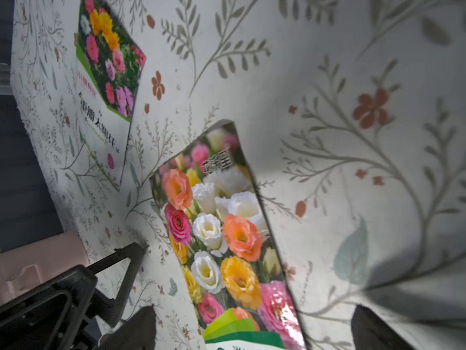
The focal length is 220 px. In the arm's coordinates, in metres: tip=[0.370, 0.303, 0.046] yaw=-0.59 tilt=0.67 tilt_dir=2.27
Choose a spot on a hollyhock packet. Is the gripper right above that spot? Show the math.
Hollyhock packet: at (206, 204)
Where the gripper would land: (297, 275)
Offset right in the picture ≈ -0.072 m
Offset up in the picture ≈ 0.024 m
Picture right, in the arm's axes = (cos(yaw), sin(yaw)) = (cos(-0.59), sin(-0.59)) = (0.831, -0.556)
Picture up, in the arm's axes = (-sin(yaw), cos(yaw)) = (0.556, 0.831)
Move = offset right * picture right + offset up * picture up = -0.072 * (0.831, -0.556) + 0.024 * (0.556, 0.831) = (-0.046, 0.060) m
Goal = tip + move = (0.370, 0.303) + (-0.046, 0.060) = (0.324, 0.363) m
Length of the move = sqrt((-0.046)^2 + 0.060^2) = 0.076 m
Lined up (within 0.02 m)? 0.076 >= 0.02, so no
